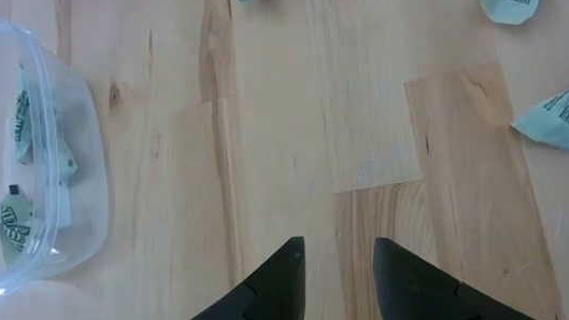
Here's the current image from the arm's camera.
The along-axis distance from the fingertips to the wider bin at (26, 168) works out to 5 inches.
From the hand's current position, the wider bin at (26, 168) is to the left.
